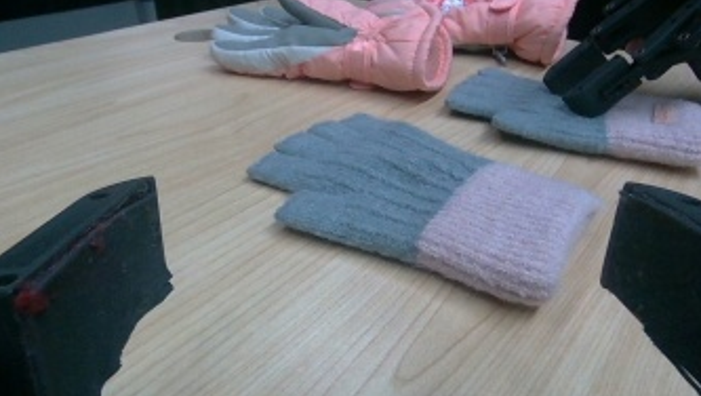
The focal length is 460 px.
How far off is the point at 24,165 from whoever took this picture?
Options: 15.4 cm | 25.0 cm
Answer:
25.0 cm
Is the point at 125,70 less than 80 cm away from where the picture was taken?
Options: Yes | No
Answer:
Yes
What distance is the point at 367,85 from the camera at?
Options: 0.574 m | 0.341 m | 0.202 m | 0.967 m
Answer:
0.341 m
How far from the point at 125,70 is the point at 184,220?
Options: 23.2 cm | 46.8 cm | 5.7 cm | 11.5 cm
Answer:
23.2 cm
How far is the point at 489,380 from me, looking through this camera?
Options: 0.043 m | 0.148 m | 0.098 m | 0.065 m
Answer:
0.148 m
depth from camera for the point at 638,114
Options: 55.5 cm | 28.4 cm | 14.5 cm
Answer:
28.4 cm
